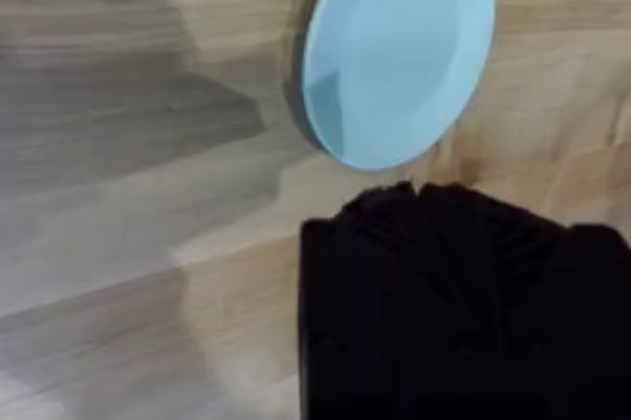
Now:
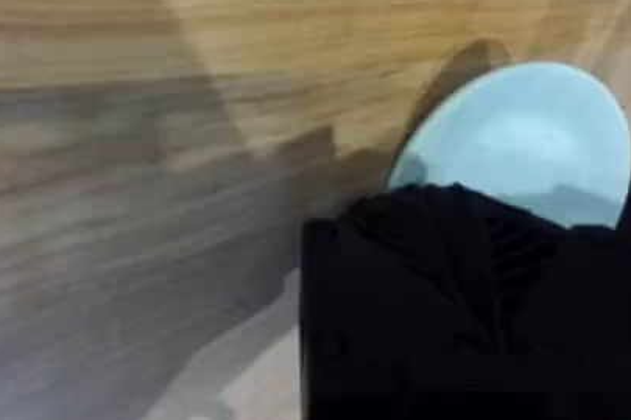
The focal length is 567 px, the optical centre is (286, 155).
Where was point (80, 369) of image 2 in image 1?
[21, 120]
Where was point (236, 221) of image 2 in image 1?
[153, 33]
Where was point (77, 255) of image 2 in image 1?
[9, 24]
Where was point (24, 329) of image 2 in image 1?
out of view
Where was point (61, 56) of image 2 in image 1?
out of view
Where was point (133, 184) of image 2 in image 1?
out of view
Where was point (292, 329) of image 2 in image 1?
[227, 151]
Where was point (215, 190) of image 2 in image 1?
[129, 0]
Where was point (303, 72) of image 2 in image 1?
out of view
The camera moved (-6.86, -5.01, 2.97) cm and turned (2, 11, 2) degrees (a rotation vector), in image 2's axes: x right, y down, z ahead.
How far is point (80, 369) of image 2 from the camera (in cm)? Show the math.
Same point in image 1: (21, 120)
Lens distortion: small
With the camera's turn undone = (21, 120) rotated by (-2, -11, -2) degrees = (-127, 149)
Shift in y = 149 − 369 = -220 px
Pixels from centre = 149 − 155 = -6 px
Depth = (focal length × move down − pixels from centre × move ahead) ÷ shift = (567 × (-5.01) − (-6) × 2.97) ÷ (-220) = (-2840.67 − (-17.82)) ÷ (-220) = -2822.85 ÷ (-220) = 12.8 cm
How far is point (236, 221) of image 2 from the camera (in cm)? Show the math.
Same point in image 1: (153, 33)
Lens distortion: small
With the camera's turn undone = (153, 33) rotated by (-2, -11, -2) degrees = (28, 53)
Shift in x = 28 − 236 = -208 px
Pixels from centre = 28 − 286 = -258 px
Depth = (focal length × move right − pixels from centre × move ahead) ÷ shift = (567 × (-6.86) − (-258) × 2.97) ÷ (-208) = (-3889.62 − (-766.26)) ÷ (-208) = -3123.36 ÷ (-208) = 15.0 cm
